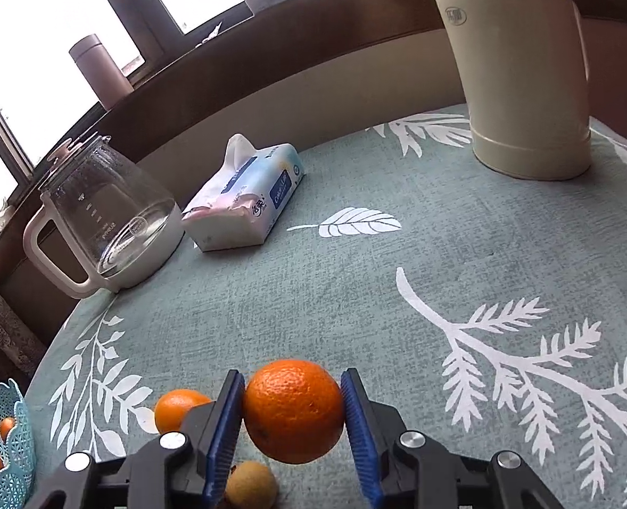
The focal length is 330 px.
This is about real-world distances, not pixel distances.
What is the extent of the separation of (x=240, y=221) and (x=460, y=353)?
0.716ft

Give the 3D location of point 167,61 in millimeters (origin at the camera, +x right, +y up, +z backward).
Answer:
(-282, 400, -532)

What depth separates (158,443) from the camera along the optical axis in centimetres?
6.6

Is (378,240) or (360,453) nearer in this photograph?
(360,453)

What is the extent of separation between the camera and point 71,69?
522 millimetres

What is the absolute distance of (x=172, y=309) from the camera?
27.9 cm

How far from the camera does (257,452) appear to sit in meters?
0.151

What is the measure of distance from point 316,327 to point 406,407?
80mm

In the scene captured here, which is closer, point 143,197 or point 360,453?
point 360,453

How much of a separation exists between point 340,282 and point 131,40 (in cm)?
69.0

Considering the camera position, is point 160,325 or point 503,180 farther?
point 160,325

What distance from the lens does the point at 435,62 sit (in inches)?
16.31

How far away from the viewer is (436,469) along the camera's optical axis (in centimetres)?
6.0

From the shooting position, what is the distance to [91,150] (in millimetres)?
312

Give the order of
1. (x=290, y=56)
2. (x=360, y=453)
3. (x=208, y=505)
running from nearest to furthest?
(x=208, y=505), (x=360, y=453), (x=290, y=56)

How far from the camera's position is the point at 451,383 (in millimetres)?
139

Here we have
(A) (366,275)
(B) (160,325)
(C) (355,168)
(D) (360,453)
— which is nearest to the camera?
(D) (360,453)

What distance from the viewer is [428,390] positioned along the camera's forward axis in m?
0.142

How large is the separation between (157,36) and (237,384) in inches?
27.27

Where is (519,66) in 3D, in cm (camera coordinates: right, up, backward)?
(15.2, 14.4, -17.6)

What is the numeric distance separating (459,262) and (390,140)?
0.214 meters

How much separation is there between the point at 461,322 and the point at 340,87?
1.349ft

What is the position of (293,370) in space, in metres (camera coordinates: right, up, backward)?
(-0.007, -0.039, -0.106)
